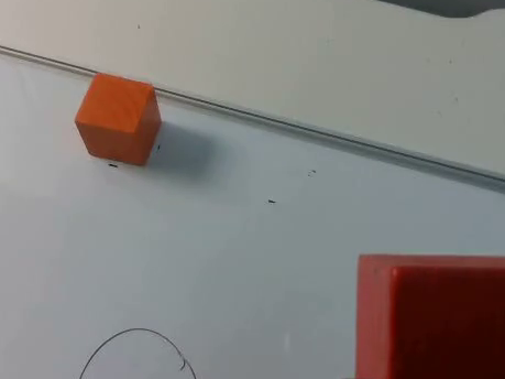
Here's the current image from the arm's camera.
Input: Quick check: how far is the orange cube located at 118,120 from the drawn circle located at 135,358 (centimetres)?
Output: 18.6 centimetres
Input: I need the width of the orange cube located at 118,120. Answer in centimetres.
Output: 6.8 centimetres
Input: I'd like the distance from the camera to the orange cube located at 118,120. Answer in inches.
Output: 20.8 inches
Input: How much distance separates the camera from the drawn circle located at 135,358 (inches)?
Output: 19.9 inches
